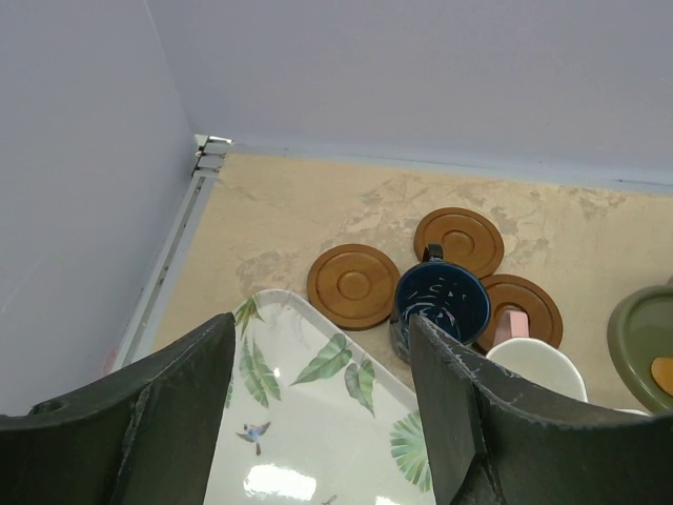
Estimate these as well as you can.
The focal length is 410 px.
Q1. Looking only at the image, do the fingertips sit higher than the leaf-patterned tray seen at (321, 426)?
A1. yes

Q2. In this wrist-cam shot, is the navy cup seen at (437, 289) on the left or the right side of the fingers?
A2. right

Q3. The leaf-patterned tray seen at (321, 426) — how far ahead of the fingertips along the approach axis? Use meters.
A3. ~0.059 meters

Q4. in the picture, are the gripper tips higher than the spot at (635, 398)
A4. yes

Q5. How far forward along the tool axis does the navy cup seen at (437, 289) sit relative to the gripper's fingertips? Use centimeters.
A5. ~17.3 centimeters

